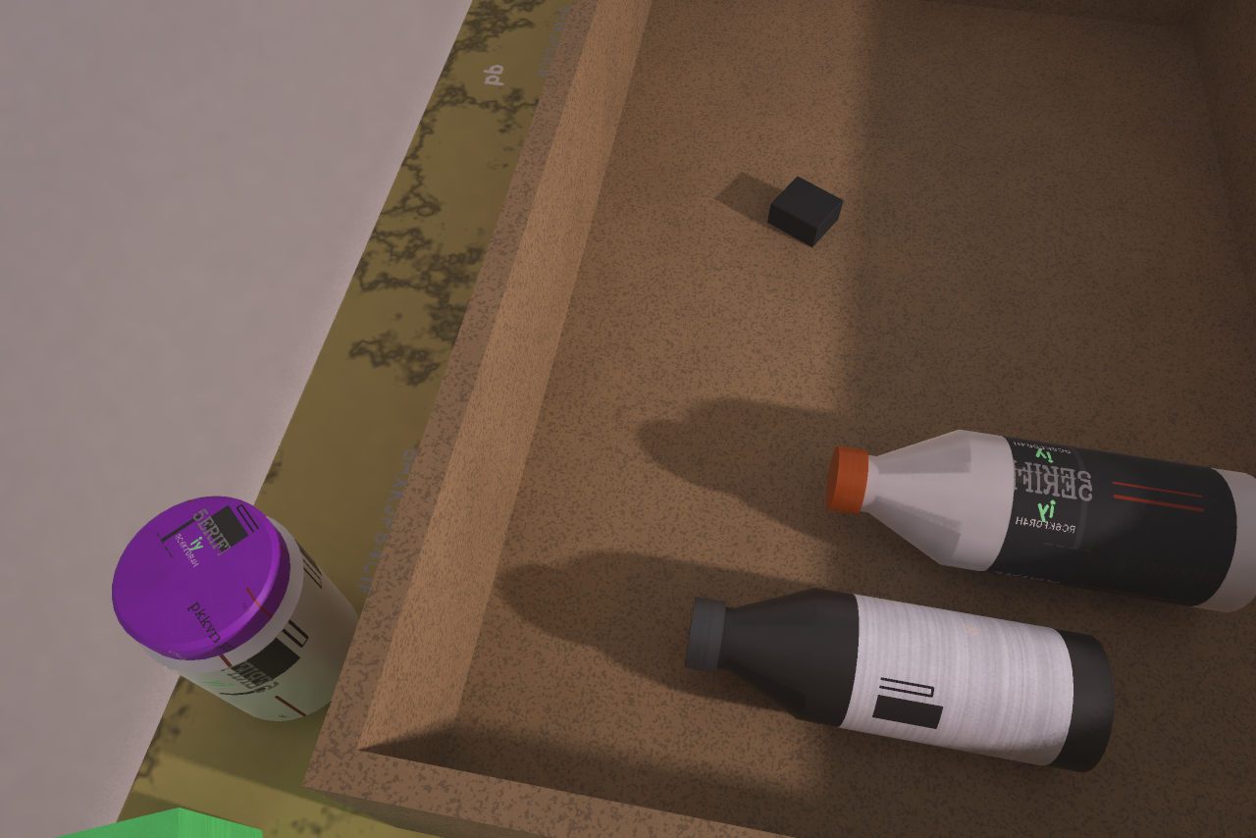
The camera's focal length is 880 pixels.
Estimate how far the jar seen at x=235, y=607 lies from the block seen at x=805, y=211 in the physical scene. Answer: 364mm
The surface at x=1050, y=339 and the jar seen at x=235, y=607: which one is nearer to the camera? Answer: The jar seen at x=235, y=607
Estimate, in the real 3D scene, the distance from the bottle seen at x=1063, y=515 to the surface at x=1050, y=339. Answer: 152mm
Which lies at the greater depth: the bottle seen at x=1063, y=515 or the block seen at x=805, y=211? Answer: The block
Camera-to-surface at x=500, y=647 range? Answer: 395mm
